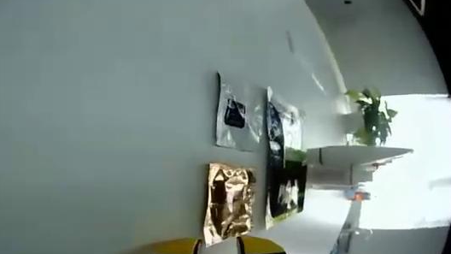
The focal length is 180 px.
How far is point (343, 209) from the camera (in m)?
0.77
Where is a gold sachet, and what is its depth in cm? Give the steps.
Pixel: (231, 191)
Edges: (227, 238), (233, 166)
Apparent size = sqrt((233 - 227)^2 + (238 - 166)^2) = 72 px
Real size ≈ 6.1 cm
Depth = focal length * real size / apparent size = 180 * 6.1 / 72 = 15.2 cm
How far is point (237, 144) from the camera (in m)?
0.15
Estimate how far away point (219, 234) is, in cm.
13.6
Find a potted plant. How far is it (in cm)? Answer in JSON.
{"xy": [375, 129], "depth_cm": 77.4}
